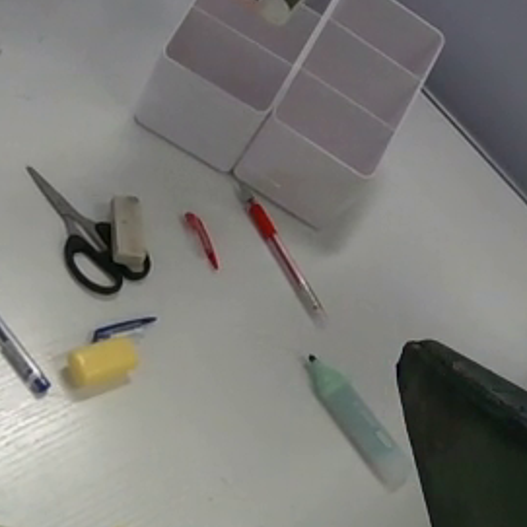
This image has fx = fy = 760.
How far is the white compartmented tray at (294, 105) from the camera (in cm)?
59.1
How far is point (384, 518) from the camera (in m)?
0.492
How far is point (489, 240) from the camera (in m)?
0.728
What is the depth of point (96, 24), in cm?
67.1
